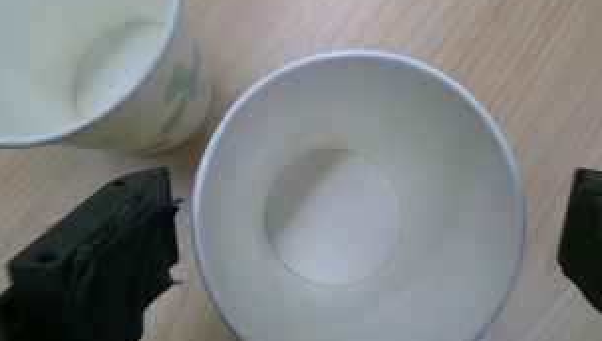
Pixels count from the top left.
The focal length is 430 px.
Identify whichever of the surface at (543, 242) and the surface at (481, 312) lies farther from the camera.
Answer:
the surface at (543, 242)
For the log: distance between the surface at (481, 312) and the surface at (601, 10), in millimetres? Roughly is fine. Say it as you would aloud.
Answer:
one hundred sixty millimetres
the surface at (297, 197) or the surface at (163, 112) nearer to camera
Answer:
the surface at (163, 112)
